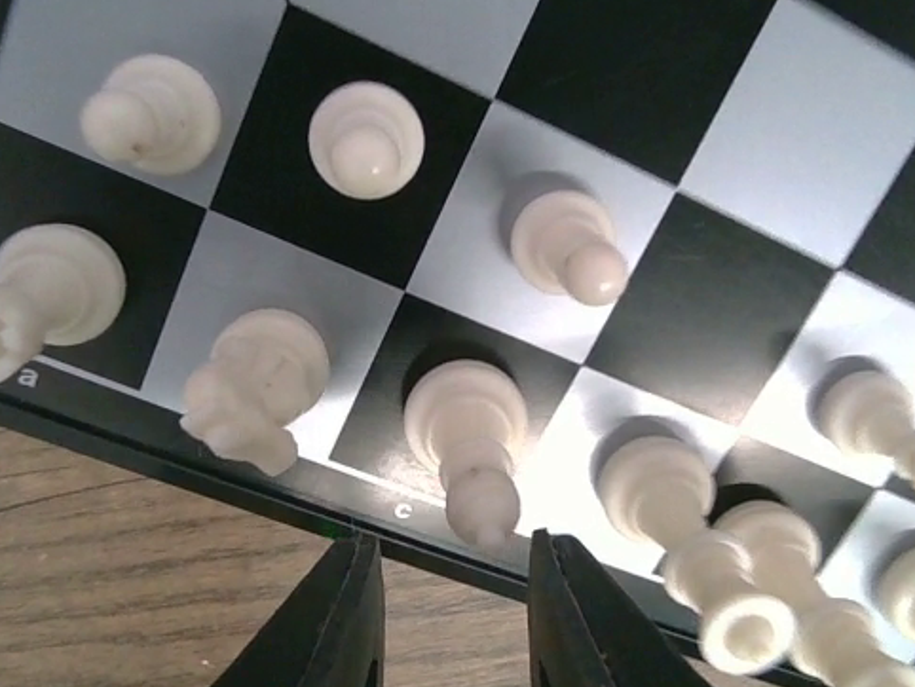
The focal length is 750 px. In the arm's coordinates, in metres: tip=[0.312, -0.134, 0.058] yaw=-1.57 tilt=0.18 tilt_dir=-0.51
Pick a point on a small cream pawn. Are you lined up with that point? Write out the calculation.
Small cream pawn: pixel (562, 240)
Where the gripper would land: (442, 468)
Error right in the picture ≈ 0.016 m
Error up in the picture ≈ 0.040 m
Picture right, in the arm's axes = (cos(yaw), sin(yaw)) = (cos(-1.57), sin(-1.57)) = (0.001, -1.000)
Picture up, in the arm's axes = (-sin(yaw), cos(yaw)) = (1.000, 0.001)
Move = error right × picture right + error up × picture up = 0.016 × (0.001, -1.000) + 0.040 × (1.000, 0.001) = (0.040, -0.016) m
Target = tip + move = (0.312, -0.134) + (0.040, -0.016) = (0.352, -0.150) m
Distance to move = √(0.040² + (-0.016)²) = 0.043 m
Lined up (within 0.02 m)? 0.043 ≥ 0.02, so no
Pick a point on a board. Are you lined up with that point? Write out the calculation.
Board: pixel (777, 50)
Where the gripper would land: (442, 468)
Error right in the picture ≈ 0.050 m
Error up in the picture ≈ 0.066 m
Picture right, in the arm's axes = (cos(yaw), sin(yaw)) = (cos(-1.57), sin(-1.57)) = (0.001, -1.000)
Picture up, in the arm's axes = (-sin(yaw), cos(yaw)) = (1.000, 0.001)
Move = error right × picture right + error up × picture up = 0.050 × (0.001, -1.000) + 0.066 × (1.000, 0.001) = (0.066, -0.050) m
Target = tip + move = (0.312, -0.134) + (0.066, -0.050) = (0.378, -0.184) m
Distance to move = √(0.066² + (-0.050)²) = 0.083 m
Lined up (within 0.02 m)? 0.083 ≥ 0.02, so no
